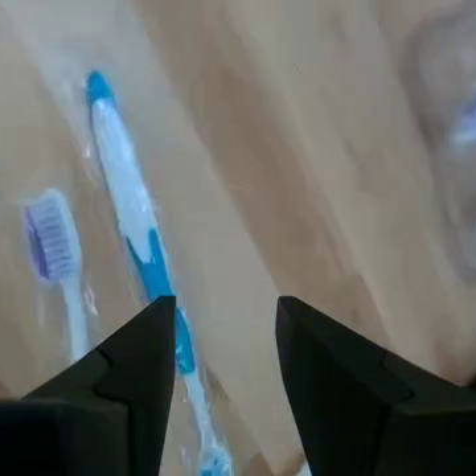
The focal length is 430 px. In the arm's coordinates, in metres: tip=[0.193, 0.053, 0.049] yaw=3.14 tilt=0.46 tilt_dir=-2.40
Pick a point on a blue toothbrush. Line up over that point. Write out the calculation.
Blue toothbrush: at (134, 226)
Spot straight below the gripper: (161, 281)
Gap right in the image ~ -0.010 m
Gap up in the image ~ 0.021 m
Image right, in the arm's axes = (cos(yaw), sin(yaw)) = (cos(3.14), sin(3.14)) = (-1.000, 0.002)
Image up, in the arm's axes = (-sin(yaw), cos(yaw)) = (-0.002, -1.000)
Move = gap right * image right + gap up * image up = -0.010 * (-1.000, 0.002) + 0.021 * (-0.002, -1.000) = (0.010, -0.021) m
Goal = tip + move = (0.193, 0.053) + (0.010, -0.021) = (0.203, 0.032) m
Distance to move = sqrt(0.010**2 + (-0.021)**2) = 0.023 m
Lined up before moving (within 0.02 m)? 0.023 >= 0.02, so no
